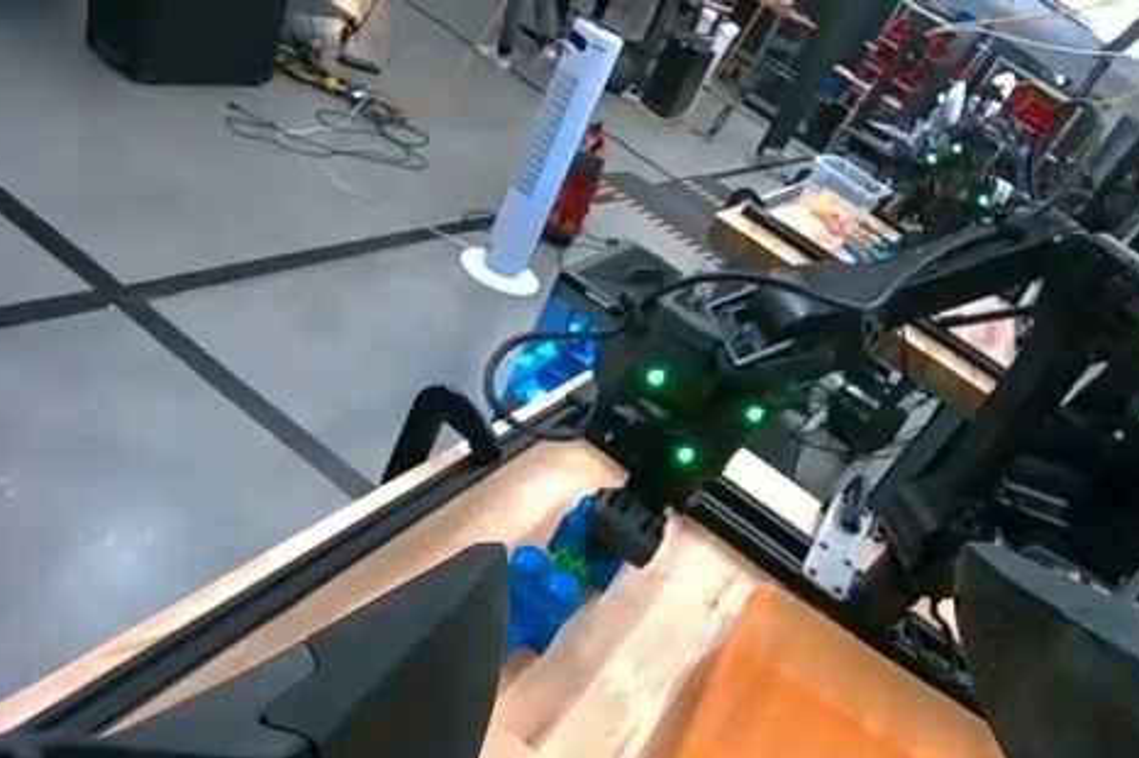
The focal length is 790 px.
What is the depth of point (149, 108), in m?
2.790
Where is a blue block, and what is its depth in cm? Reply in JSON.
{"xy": [547, 588], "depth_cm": 56.1}
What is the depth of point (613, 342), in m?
0.544
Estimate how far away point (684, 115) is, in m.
5.511
